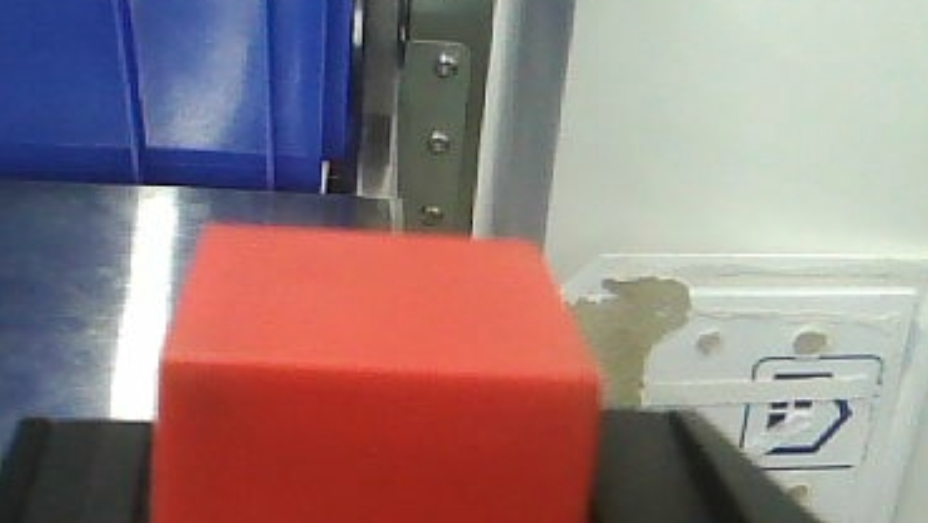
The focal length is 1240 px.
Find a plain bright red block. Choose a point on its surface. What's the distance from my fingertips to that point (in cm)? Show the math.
Where the fingertips would meet: pixel (358, 473), depth ≈ 12.0 cm
Plain bright red block: pixel (375, 428), depth ≈ 9.3 cm
Ahead = object depth − fingertip depth = 9.3 − 12.0 = -2.7 cm
Right of the fingertips ≈ 0.1 cm
Down from the fingertips ≈ -1.0 cm
Straight-line distance = √(ahead² + right² + down²) = √((-2.7)² + 0.1² + (-1.0)²) = 2.9 cm
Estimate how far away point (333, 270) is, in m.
0.115
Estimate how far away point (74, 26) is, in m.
0.541
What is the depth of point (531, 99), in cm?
80.6
